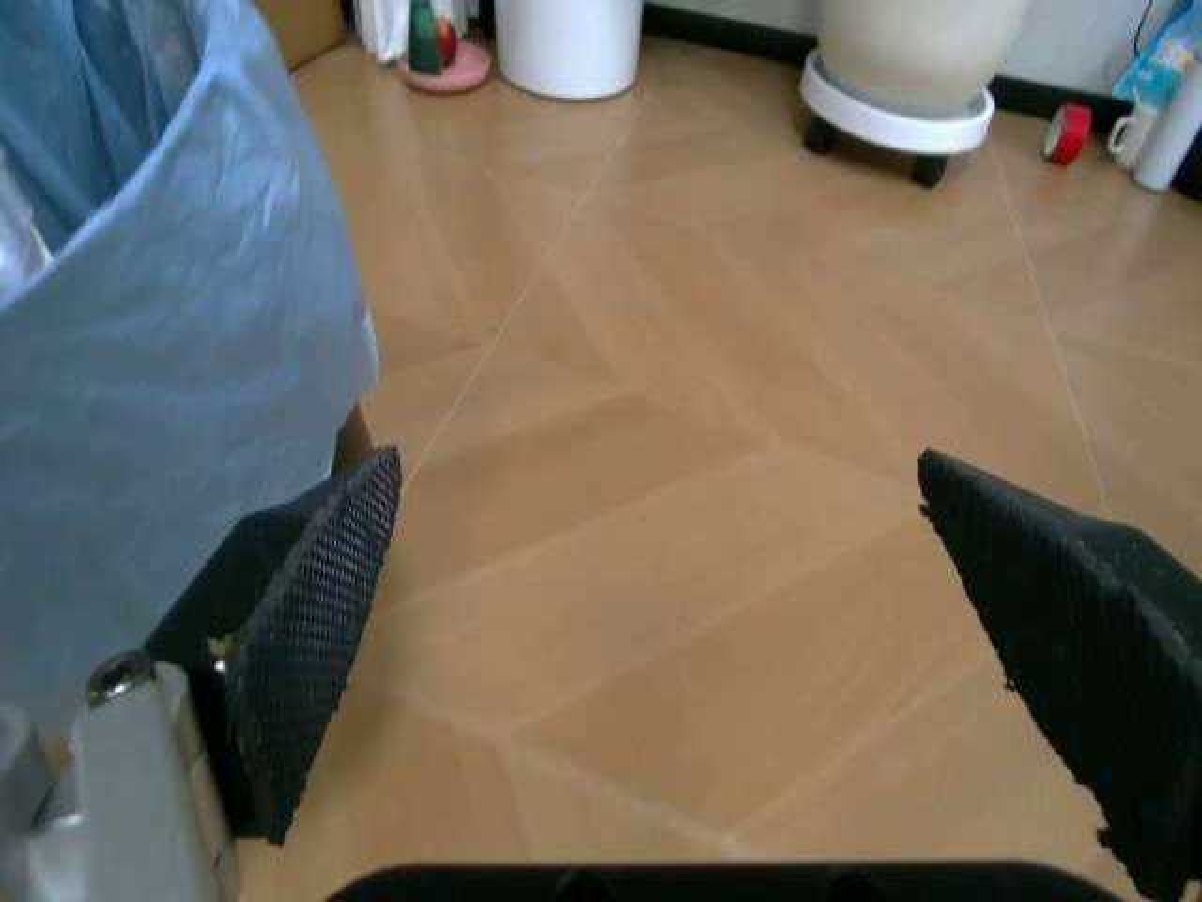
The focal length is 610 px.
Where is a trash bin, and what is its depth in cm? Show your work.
Position in the image: (570, 51)
Edge pixels: (498, 49), (637, 49)
Span in pixels = 637 - 498 = 139 px
True span ≈ 32.5 cm
Depth = focal length * true span / span in pixels = 610 * 32.5 / 139 = 142.6 cm
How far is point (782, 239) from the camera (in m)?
1.09
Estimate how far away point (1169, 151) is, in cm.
128.2
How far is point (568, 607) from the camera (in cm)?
61.5
